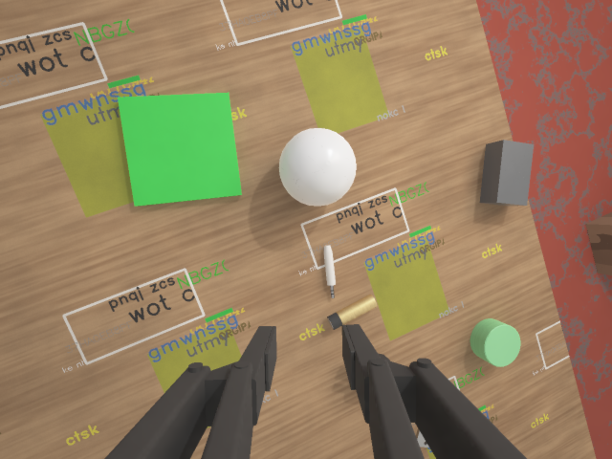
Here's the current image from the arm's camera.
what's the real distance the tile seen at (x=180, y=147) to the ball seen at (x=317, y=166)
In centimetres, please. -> roughly 12.5 centimetres
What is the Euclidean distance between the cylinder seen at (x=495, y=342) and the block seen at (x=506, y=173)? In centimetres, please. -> roughly 17.8 centimetres
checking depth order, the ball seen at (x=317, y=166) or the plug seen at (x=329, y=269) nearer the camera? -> the ball
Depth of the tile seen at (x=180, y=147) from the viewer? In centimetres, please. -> roughly 29.7 centimetres
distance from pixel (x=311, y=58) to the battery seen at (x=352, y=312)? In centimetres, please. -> roughly 24.7 centimetres
